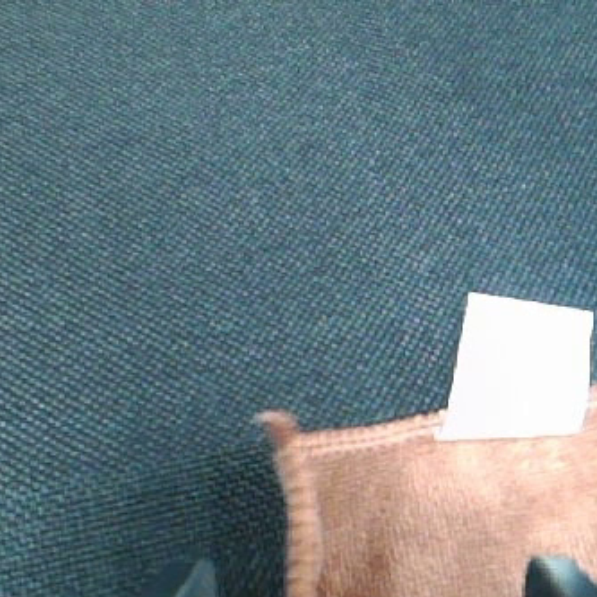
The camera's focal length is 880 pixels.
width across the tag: 3 centimetres
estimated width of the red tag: no red tag in this image
